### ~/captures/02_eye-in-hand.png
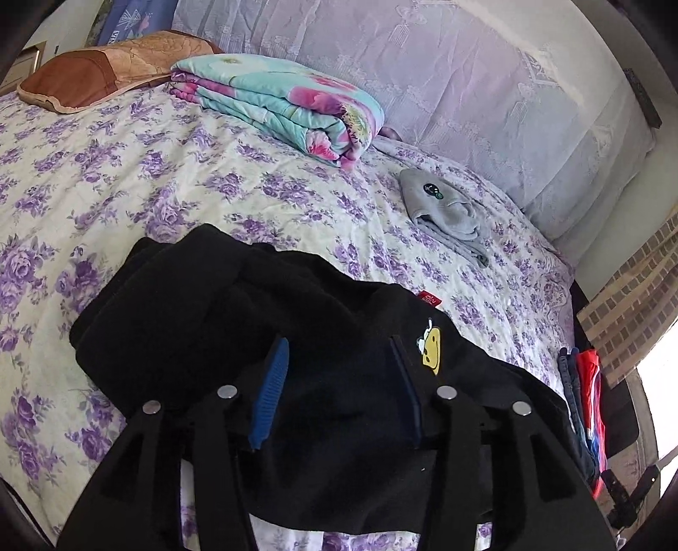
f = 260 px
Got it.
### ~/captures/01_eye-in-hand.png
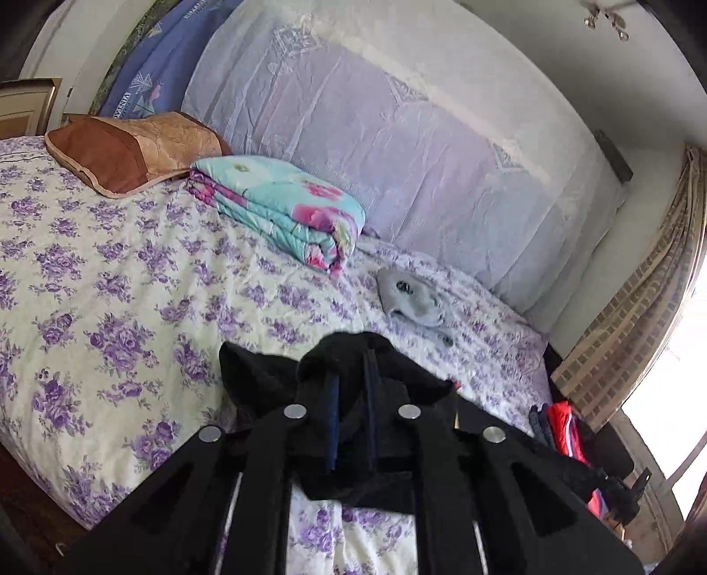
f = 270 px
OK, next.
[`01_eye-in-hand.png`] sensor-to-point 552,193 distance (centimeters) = 88.0
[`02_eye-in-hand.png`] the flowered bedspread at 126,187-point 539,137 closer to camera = flowered bedspread at 126,187
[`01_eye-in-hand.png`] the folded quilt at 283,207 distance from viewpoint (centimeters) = 57.1
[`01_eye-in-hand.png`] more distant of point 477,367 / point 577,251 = point 577,251
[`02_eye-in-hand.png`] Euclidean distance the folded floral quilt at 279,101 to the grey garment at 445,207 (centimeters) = 39.6
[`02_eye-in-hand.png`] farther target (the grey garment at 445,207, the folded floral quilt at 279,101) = grey garment
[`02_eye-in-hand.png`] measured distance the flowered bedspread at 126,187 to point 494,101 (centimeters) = 92.9
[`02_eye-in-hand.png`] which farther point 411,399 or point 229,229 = point 229,229
